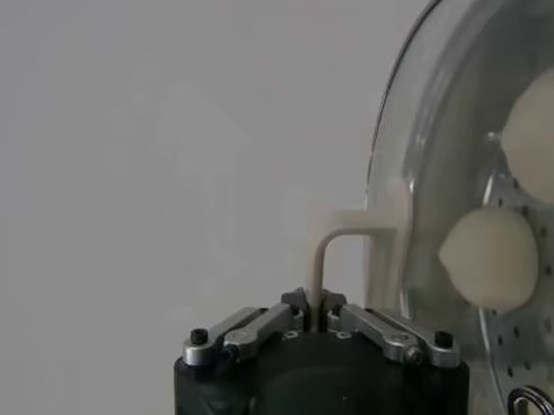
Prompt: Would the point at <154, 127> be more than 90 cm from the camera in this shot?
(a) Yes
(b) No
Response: b

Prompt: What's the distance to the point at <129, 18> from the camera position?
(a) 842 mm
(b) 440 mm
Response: b

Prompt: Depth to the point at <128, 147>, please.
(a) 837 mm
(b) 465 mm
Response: b

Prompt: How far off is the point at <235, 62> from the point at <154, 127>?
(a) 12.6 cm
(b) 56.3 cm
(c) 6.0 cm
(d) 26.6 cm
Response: a

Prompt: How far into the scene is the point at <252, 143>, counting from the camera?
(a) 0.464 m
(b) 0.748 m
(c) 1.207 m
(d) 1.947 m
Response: a

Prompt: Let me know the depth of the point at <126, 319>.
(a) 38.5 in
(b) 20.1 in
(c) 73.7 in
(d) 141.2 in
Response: b

